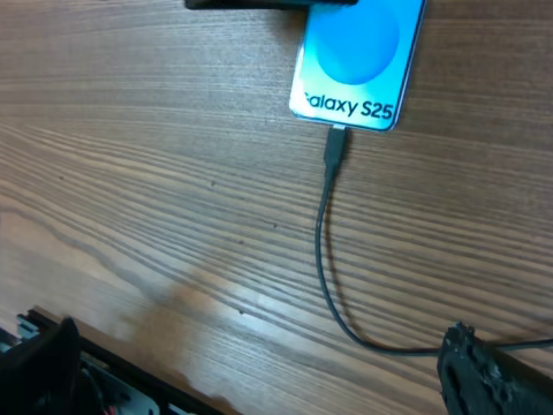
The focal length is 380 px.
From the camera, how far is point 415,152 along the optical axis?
0.236m

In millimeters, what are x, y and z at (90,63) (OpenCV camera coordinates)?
(-178, -137, 346)

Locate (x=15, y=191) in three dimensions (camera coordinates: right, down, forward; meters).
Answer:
(-0.316, -0.019, 0.435)

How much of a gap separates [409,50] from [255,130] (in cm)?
11.7

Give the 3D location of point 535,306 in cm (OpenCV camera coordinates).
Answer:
(15.0, 5.7, 22.2)

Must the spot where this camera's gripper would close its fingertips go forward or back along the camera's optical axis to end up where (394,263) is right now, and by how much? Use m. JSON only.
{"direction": "forward", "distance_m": 0.158}

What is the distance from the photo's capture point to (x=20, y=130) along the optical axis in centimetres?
41.2

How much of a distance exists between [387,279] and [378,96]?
120mm

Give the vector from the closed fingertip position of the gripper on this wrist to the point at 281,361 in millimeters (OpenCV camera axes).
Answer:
(8, 91, 211)

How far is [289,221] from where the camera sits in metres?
0.281

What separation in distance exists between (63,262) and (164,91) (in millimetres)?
240

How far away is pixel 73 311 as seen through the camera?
1.385ft

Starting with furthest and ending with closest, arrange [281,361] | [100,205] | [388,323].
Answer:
[100,205]
[281,361]
[388,323]

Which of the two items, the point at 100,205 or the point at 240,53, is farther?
the point at 100,205

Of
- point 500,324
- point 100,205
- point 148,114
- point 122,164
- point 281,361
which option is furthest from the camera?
point 100,205

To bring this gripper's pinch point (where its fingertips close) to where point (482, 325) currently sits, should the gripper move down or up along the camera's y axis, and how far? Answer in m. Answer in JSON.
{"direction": "down", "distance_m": 0.039}

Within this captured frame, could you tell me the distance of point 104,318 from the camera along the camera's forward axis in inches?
15.71

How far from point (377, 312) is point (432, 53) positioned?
17.1cm

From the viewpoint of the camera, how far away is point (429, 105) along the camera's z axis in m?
0.229

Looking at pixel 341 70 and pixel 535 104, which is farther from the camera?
pixel 341 70

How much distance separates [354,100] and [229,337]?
22.0 cm

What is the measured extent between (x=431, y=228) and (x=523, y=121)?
0.078 m

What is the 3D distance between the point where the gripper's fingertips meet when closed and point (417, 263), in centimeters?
17.9

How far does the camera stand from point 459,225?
0.232 meters

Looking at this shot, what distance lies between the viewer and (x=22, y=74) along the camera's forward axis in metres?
0.394

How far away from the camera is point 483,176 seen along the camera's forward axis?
22.2 centimetres
